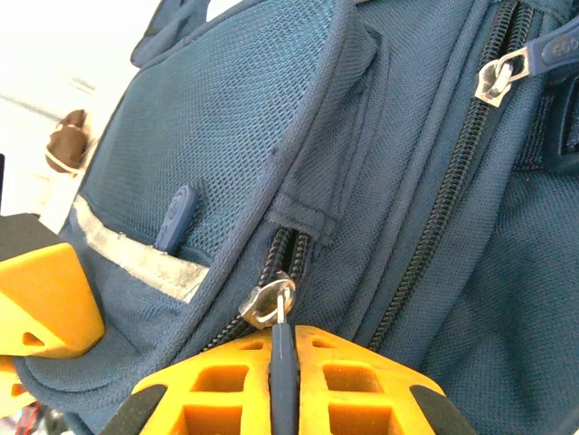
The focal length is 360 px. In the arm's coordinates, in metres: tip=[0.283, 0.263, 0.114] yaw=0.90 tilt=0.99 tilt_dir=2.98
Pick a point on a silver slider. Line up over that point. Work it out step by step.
Silver slider: at (267, 304)
Going straight down, the gripper lands at: (290, 344)
Gap right in the picture ≈ 0.006 m, after correcting for the viewing angle (in raw pixels, the point is left of the landing spot)
Gap up in the picture ≈ 0.009 m
Picture right, in the arm's axes = (cos(yaw), sin(yaw)) = (cos(0.90), sin(0.90)) = (0.622, 0.783)
Picture up, in the arm's axes = (-sin(yaw), cos(yaw)) = (-0.783, 0.622)
Move = gap right · picture right + gap up · picture up = 0.006 · (0.622, 0.783) + 0.009 · (-0.783, 0.622) = (-0.003, 0.010) m
Goal = tip + move = (0.283, 0.263) + (-0.003, 0.010) = (0.280, 0.273) m
Distance to move = √((-0.003)² + 0.010²) = 0.010 m
Already lined up (within 0.02 m)? 0.010 < 0.02, so yes
